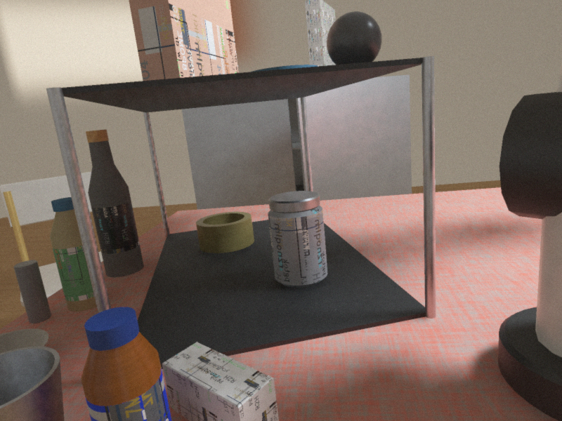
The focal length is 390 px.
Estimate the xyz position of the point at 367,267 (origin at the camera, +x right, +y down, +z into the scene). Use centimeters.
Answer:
(12.1, 8.1, 54.6)

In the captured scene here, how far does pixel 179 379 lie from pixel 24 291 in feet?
1.00

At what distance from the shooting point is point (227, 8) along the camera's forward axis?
629 mm

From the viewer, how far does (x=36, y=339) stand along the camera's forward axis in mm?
420

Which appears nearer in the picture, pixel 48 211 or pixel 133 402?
pixel 133 402

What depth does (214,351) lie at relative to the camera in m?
0.32

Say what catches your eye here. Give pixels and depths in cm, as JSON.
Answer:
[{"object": "bottle", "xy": [122, 370], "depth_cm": 23.3}, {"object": "ball", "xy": [354, 38], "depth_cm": 37.8}, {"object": "jar", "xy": [298, 238], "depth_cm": 48.2}]

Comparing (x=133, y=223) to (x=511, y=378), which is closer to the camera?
(x=511, y=378)

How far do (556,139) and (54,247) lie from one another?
0.54 metres

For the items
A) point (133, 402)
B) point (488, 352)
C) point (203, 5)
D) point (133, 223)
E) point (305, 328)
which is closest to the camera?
point (133, 402)

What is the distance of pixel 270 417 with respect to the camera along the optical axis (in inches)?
10.97

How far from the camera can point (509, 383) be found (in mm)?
299

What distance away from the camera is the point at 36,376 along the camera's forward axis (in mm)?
287

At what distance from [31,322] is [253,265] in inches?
11.74

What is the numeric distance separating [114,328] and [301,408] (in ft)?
0.53

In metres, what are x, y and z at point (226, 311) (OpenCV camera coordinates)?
(-0.065, 0.121, 0.460)

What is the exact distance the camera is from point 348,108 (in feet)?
4.24

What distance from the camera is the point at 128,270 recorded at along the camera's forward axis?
0.62 meters
